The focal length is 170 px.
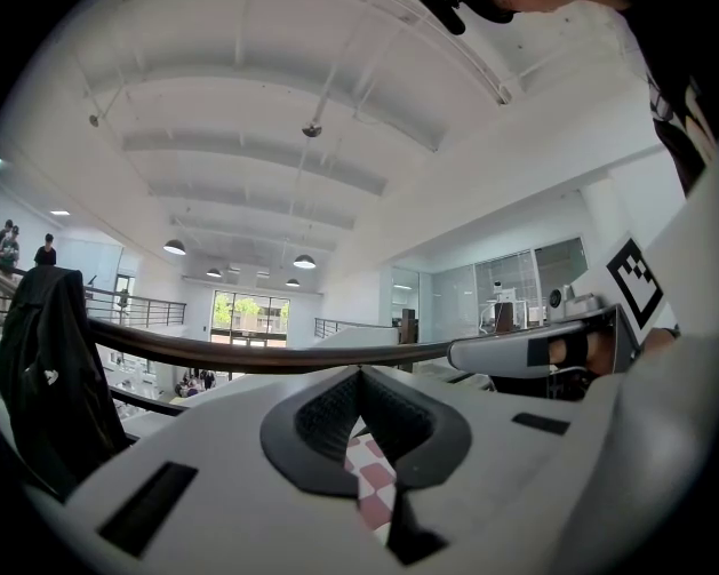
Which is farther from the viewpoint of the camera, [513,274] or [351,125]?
[513,274]

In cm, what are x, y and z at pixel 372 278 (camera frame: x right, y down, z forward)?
(29.1, -21.3, 397.9)

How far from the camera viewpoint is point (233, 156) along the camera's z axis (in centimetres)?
216.0

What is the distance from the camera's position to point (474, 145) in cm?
151.7

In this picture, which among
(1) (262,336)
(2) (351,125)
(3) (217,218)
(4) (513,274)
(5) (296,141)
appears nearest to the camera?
(2) (351,125)

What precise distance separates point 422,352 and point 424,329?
3.927 metres

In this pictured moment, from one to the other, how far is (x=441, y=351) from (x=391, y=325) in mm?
3008

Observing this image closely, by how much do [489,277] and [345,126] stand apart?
3.902m

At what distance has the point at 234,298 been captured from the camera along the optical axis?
5.634 meters

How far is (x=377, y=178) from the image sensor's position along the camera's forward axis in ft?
10.333

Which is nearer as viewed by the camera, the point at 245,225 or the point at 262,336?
the point at 245,225

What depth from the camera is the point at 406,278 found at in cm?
434.0

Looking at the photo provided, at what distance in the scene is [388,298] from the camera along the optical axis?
148.79 inches

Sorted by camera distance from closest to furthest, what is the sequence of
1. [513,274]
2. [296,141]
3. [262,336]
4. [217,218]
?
1. [296,141]
2. [513,274]
3. [217,218]
4. [262,336]

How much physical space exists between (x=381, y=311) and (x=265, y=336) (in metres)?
4.738

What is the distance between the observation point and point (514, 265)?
2713mm

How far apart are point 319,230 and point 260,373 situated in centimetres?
502.2

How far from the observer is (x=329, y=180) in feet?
10.385

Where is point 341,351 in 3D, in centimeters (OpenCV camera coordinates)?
(-6.2, 21.9, 56.7)

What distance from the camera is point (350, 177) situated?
309.8 centimetres

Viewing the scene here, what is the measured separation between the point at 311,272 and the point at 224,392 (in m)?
5.614

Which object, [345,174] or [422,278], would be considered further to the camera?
[422,278]

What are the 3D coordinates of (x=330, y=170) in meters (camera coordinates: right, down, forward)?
(-0.535, -2.194, 2.847)
